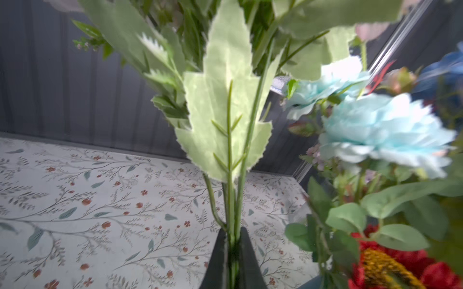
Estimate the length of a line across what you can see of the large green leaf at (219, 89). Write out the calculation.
Actual size ≈ 3.0 cm
Endpoints: (183, 81), (255, 97)
Size in the image = √((255 − 183)² + (97 − 81)²) = 74 px
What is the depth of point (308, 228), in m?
0.18
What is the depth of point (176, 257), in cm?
34.8
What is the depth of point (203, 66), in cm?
6.6
